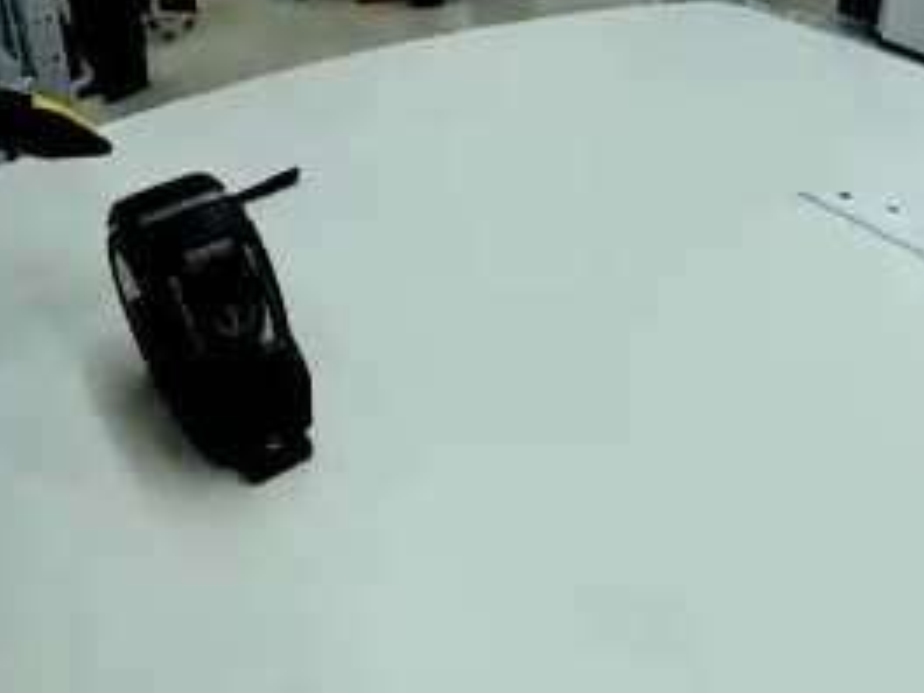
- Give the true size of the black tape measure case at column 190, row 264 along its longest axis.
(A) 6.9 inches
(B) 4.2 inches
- B
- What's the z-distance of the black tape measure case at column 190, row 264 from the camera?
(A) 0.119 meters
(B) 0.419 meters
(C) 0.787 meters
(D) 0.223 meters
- D
